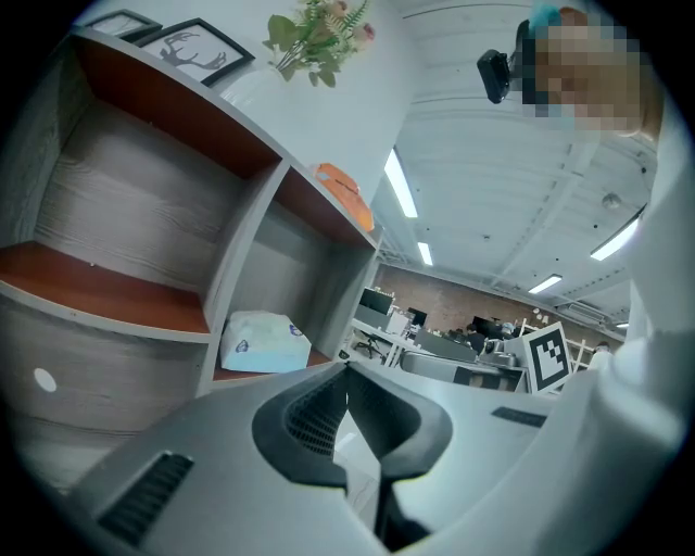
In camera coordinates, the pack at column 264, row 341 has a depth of 0.22 m.
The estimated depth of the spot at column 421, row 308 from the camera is 4.70 m.
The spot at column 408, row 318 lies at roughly 2.40 m from the camera.
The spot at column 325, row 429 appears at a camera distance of 0.07 m.
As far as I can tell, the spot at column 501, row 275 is 3.28 m from the camera.
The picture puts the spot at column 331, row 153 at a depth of 0.35 m.
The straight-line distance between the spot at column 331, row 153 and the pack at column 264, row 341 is 0.43 m.
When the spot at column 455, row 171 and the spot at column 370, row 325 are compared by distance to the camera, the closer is the spot at column 455, row 171.
